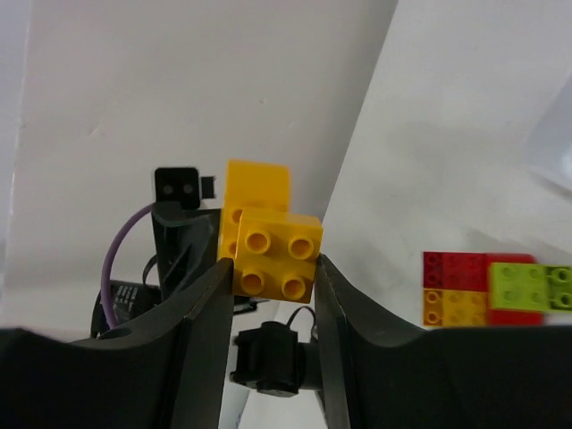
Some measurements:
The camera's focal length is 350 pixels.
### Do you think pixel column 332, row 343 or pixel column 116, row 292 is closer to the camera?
Looks like pixel column 332, row 343.

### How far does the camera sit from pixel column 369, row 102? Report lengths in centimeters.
About 60.2 cm from the camera.

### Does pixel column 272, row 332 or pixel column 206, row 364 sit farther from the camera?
pixel column 272, row 332

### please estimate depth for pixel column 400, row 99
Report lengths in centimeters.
Approximately 50.7 cm.

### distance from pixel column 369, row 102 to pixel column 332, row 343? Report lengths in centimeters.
~57.7 cm

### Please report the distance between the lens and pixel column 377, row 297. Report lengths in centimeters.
Its depth is about 45.8 cm.

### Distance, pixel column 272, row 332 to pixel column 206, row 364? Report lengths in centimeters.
Roughly 38.0 cm in a straight line.

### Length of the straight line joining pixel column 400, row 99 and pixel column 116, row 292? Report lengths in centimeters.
It's about 44.0 cm.

